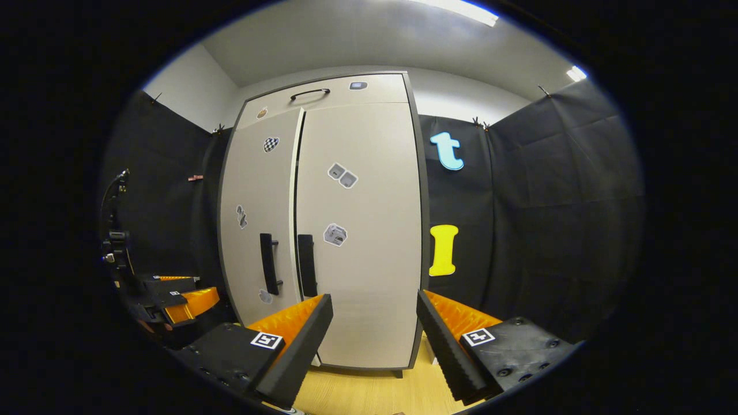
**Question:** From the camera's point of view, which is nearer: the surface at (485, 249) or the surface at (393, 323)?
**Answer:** The surface at (393, 323)

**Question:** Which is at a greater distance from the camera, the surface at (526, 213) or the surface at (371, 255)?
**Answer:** The surface at (526, 213)

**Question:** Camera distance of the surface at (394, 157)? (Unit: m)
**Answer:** 0.360 m

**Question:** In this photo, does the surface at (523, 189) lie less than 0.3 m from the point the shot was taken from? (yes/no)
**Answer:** No

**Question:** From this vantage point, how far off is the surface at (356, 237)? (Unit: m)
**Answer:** 0.349 m

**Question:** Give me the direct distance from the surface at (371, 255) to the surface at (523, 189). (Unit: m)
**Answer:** 0.970 m

